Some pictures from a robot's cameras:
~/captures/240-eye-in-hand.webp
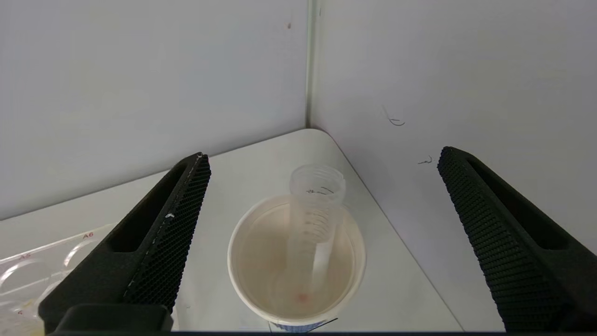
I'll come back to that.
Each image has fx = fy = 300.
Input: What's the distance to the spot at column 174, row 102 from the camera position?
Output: 0.277 metres or so.
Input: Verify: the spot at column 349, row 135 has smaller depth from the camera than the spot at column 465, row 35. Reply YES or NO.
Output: NO
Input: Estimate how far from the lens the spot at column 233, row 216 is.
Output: Looks like 0.288 metres.
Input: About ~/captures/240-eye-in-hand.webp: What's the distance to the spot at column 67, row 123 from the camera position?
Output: The spot at column 67, row 123 sits about 0.248 metres away.
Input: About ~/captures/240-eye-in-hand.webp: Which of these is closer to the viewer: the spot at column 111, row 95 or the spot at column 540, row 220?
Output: The spot at column 540, row 220 is nearer the lens.
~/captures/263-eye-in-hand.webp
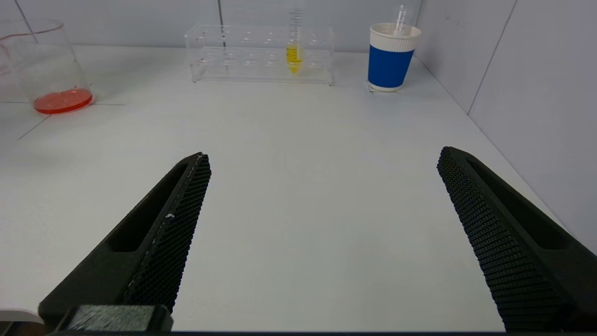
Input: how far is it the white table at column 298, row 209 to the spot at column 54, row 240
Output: 0.210 metres or so.
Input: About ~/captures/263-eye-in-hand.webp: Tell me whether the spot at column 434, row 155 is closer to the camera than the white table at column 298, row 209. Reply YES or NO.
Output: NO
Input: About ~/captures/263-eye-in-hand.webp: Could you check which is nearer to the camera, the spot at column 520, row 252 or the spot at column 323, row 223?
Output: The spot at column 520, row 252 is nearer the lens.
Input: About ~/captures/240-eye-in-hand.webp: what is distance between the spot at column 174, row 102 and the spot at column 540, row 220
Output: Looks like 0.276 metres.
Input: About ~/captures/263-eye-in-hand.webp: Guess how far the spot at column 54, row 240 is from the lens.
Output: It's 0.254 metres away.
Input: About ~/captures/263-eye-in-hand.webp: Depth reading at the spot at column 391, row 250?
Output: It's roughly 0.255 metres from the lens.
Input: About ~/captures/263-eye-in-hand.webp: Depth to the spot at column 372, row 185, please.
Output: I'd say 0.320 metres.
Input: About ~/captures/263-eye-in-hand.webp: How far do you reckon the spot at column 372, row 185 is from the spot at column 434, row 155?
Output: Looks like 0.103 metres.
